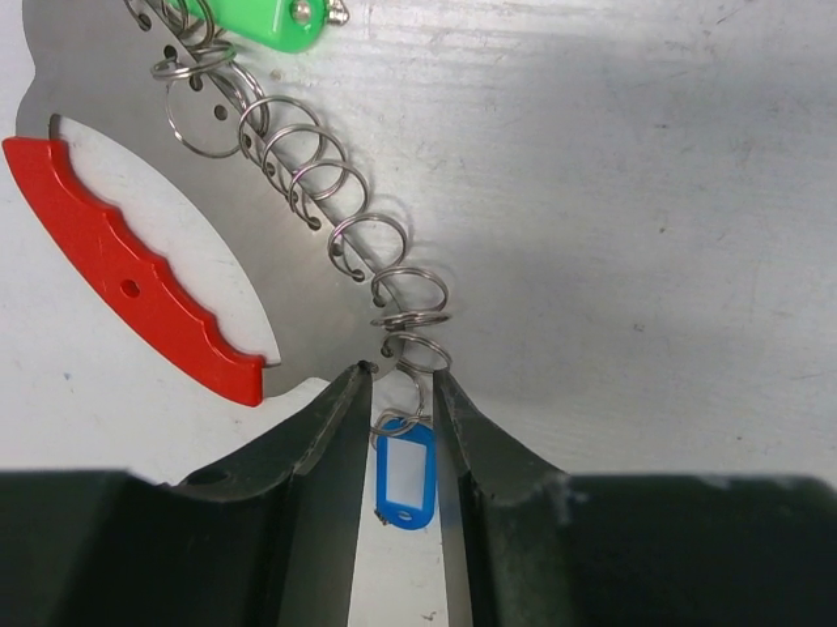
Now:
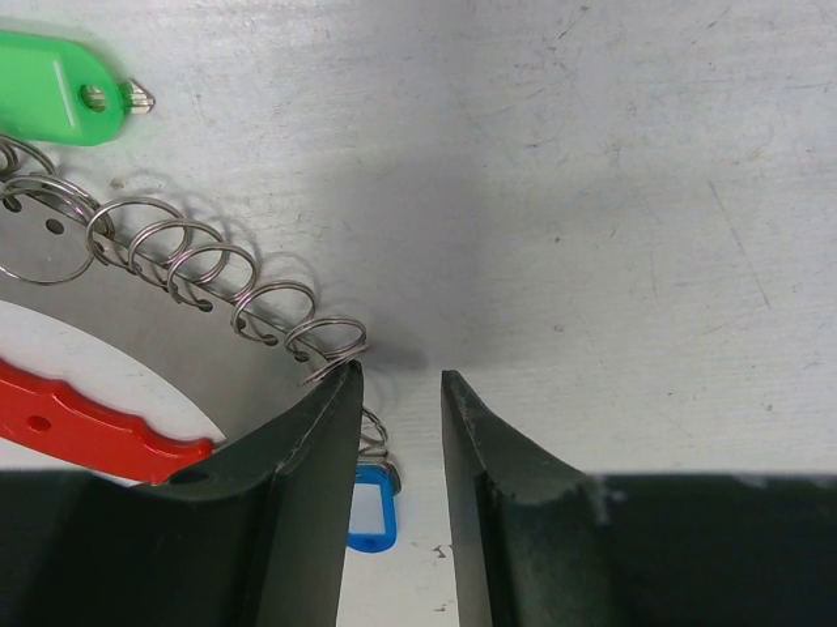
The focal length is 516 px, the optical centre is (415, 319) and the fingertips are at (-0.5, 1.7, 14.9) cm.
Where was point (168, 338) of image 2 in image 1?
[269, 244]
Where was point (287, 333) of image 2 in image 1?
[374, 273]
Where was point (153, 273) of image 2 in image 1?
[278, 176]
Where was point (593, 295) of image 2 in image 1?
[683, 300]
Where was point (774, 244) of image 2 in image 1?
out of view
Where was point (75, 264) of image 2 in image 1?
[221, 148]
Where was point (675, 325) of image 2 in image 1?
[763, 360]
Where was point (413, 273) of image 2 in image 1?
[510, 231]
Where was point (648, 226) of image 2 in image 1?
[760, 239]
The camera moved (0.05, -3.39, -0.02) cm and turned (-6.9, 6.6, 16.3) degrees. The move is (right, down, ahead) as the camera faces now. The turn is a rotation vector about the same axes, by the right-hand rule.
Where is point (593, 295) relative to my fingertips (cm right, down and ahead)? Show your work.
In image 1: (683, 300)
Lens distortion: small
Corrected for the turn = (683, 300) rotated by (6.9, -6.6, -16.3) degrees = (593, 176)
Disparity in y = 176 − 295 = -119 px
Pixels from centre = 176 − 319 = -143 px
Depth = (focal length × move down − pixels from centre × move ahead) / disparity = (516 × (-3.39) − (-143) × (-0.02)) / (-119) = (-1749.24 − 2.86) / (-119) = -1752.1 / (-119) = 14.7 cm
Right of the camera = (x − centre x) × depth / focal length = (593 − 415) × 14.7 / 516 = 5.1 cm
Down from the camera = (y − centre y) × depth / focal length = (295 − 319) × 14.7 / 516 = -0.7 cm
From the fingertips = (right, down, depth) − fingertips = (5.1, -0.7, 14.7) − (-0.5, 1.7, 14.9) = (5.6, -2.4, -0.2) cm
Between the fingers? no
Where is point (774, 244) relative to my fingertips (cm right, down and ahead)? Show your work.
In image 1: out of view, so can't triangulate
Estimated depth ≈ 14.0 cm
Right of the camera ≈ 9.9 cm
Down from the camera ≈ -2.1 cm
From the fingertips = (right, down, depth) − fingertips = (9.9, -2.1, 14.0) − (-0.5, 1.7, 14.9) = (10.4, -3.8, -0.9) cm
Between the fingers? no
